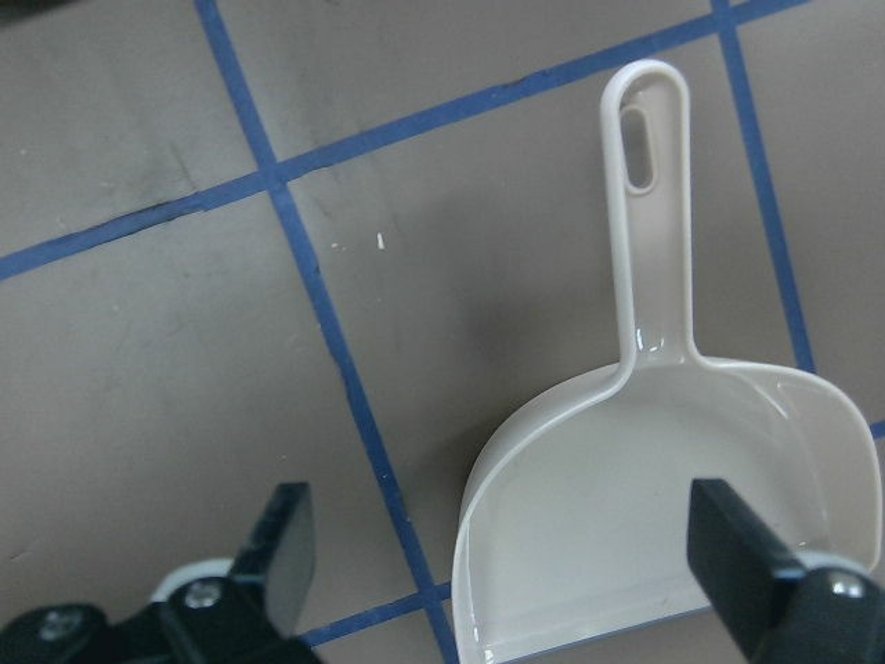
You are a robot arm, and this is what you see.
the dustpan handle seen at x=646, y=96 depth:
9.6in.
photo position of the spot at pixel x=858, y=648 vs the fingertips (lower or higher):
Lower.
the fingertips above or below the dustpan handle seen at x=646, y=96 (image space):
Below.
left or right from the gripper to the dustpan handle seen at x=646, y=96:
Right.
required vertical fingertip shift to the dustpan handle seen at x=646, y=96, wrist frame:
4.2in up.
